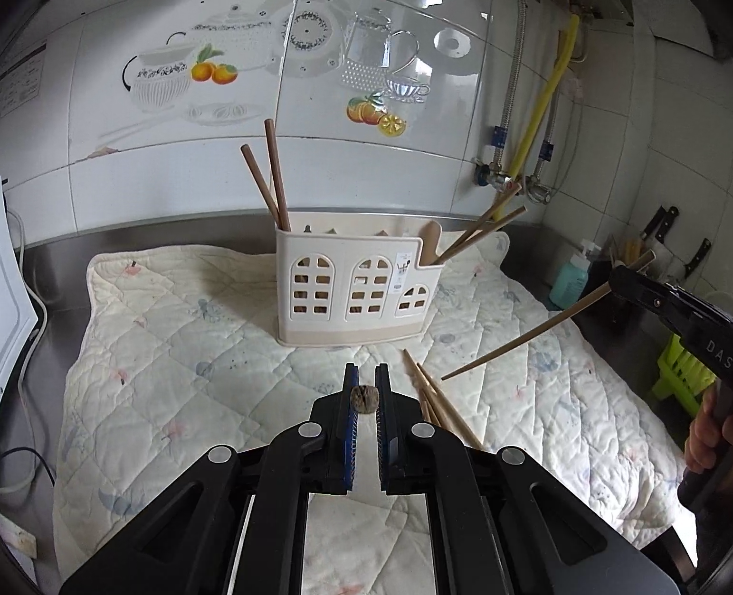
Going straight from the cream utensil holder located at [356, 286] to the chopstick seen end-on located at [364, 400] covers 19.9 cm.
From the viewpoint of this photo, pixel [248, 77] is 28.1 cm away.
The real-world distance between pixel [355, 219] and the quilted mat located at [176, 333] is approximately 26.6 cm.
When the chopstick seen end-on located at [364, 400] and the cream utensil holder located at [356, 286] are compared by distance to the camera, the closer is the chopstick seen end-on.
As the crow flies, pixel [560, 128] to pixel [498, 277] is 42.2 cm.
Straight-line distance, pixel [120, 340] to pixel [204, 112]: 31.7 cm.
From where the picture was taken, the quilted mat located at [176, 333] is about 31.1 cm away.
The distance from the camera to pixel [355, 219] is 33.5 cm.
